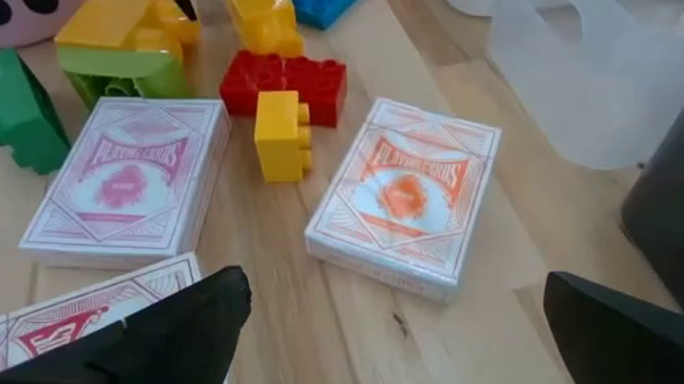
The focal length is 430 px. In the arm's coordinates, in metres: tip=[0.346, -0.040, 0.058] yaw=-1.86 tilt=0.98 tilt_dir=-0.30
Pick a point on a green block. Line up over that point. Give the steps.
Green block: pixel (19, 113)
Spot straight below the gripper: (383, 369)
Error right in the picture ≈ -0.167 m
Error up in the picture ≈ 0.106 m
Picture right, in the arm's axes = (cos(yaw), sin(yaw)) = (cos(-1.86), sin(-1.86)) = (-0.285, -0.958)
Picture up, in the arm's axes = (-sin(yaw), cos(yaw)) = (0.958, -0.285)
Move = error right · picture right + error up · picture up = -0.167 · (-0.285, -0.958) + 0.106 · (0.958, -0.285) = (0.149, 0.130) m
Target = tip + move = (0.346, -0.040) + (0.149, 0.130) = (0.495, 0.090) m
Length of the move = √(0.149² + 0.130²) = 0.198 m
Lined up to begin with (within 0.02 m)? 0.198 ≥ 0.02, so no
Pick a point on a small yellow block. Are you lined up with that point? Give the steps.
Small yellow block: pixel (281, 131)
Spot straight below the gripper: (383, 369)
Error right in the picture ≈ -0.044 m
Error up in the picture ≈ 0.095 m
Picture right, in the arm's axes = (cos(yaw), sin(yaw)) = (cos(-1.86), sin(-1.86)) = (-0.285, -0.958)
Picture up, in the arm's axes = (-sin(yaw), cos(yaw)) = (0.958, -0.285)
Move = error right · picture right + error up · picture up = -0.044 · (-0.285, -0.958) + 0.095 · (0.958, -0.285) = (0.104, 0.015) m
Target = tip + move = (0.346, -0.040) + (0.104, 0.015) = (0.450, -0.025) m
Length of the move = √(0.104² + 0.015²) = 0.105 m
Lined up (within 0.02 m)? 0.105 ≥ 0.02, so no
